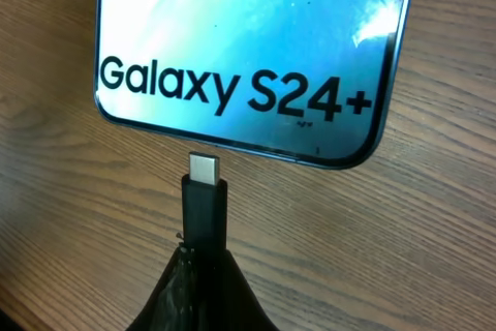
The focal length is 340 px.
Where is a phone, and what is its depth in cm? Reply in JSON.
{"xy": [248, 46], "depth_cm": 7.4}
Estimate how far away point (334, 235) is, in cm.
24.5
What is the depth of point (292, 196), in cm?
25.8
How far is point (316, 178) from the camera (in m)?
0.253
